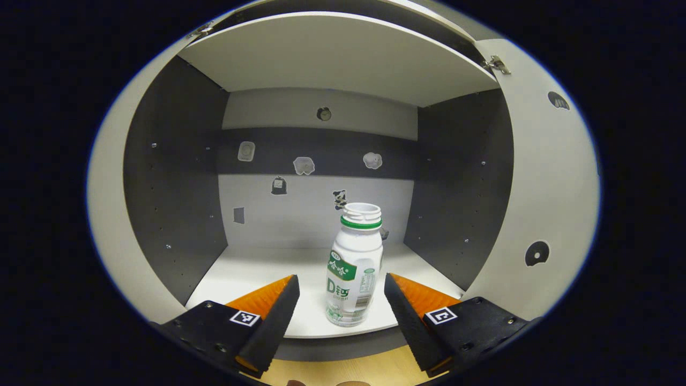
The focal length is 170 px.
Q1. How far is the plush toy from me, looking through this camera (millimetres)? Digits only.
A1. No plush toy visible

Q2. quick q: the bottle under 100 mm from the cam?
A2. No

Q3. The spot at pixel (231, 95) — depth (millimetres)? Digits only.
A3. 286

